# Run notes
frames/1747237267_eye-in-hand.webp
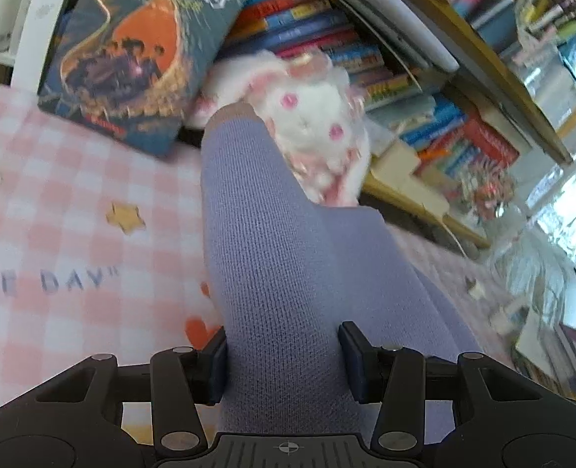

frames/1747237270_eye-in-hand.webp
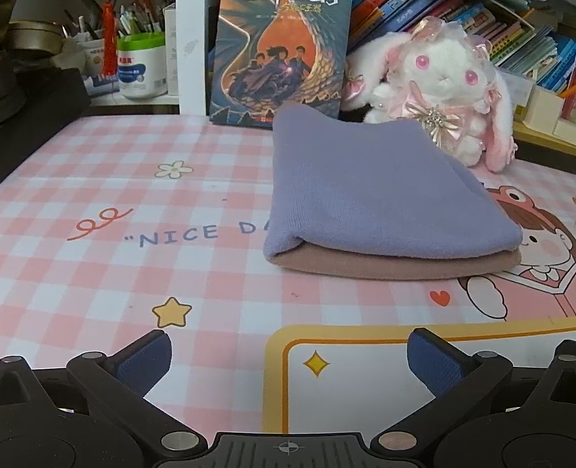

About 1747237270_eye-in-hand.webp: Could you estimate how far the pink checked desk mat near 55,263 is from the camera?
Around 24.8 cm.

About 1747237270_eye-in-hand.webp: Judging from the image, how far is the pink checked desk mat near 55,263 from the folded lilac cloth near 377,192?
Around 25.3 cm.

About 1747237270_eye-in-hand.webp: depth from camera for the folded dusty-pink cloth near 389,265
Around 25.3 cm.

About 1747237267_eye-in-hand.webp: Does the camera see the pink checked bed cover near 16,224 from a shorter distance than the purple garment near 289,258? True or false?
False.

